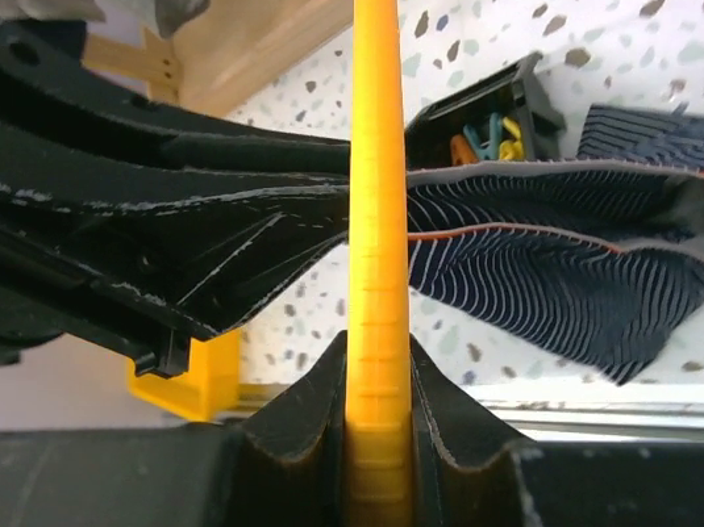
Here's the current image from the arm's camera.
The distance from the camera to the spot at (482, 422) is 80 mm.
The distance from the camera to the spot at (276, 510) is 49 mm.
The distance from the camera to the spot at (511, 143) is 447 mm.
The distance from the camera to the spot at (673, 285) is 336 mm.
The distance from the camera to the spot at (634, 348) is 366 mm.
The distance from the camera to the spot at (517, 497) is 33 mm.
